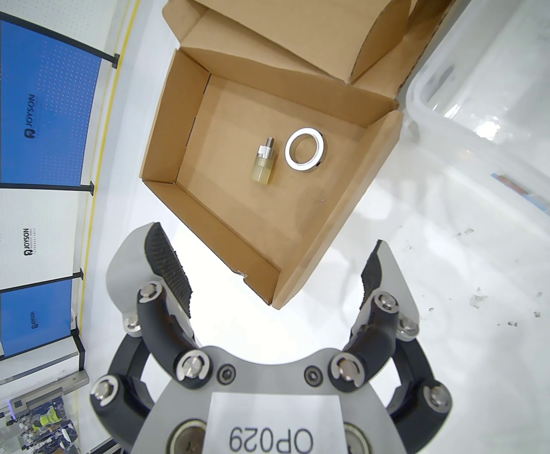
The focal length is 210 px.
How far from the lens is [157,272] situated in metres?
0.090

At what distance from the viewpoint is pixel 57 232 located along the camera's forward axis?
2115 mm

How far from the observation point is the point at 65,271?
7.935 ft

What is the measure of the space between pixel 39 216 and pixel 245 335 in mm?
2720

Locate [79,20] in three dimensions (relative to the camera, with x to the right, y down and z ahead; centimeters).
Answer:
(-131.6, -148.1, 125.2)

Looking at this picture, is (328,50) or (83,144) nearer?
(328,50)

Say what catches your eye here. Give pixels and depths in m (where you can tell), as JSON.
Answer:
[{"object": "pale stud-topped cylinder", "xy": [263, 165], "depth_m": 0.269}, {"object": "silver ring", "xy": [306, 149]}, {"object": "cardboard box", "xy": [172, 129], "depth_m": 0.338}]

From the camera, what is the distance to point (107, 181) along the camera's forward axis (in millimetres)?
1882

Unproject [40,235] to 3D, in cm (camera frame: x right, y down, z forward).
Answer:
(-234.3, 7.9, 199.4)

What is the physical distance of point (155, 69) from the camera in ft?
4.406

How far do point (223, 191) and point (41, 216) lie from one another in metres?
2.681

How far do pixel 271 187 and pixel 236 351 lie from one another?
0.926 ft

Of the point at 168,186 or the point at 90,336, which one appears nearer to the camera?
the point at 168,186

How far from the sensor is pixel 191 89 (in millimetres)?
327

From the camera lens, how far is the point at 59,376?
2806mm

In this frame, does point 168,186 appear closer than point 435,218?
No

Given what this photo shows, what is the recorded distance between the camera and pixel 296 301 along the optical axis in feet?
0.925

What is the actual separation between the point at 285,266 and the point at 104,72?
2.309 m
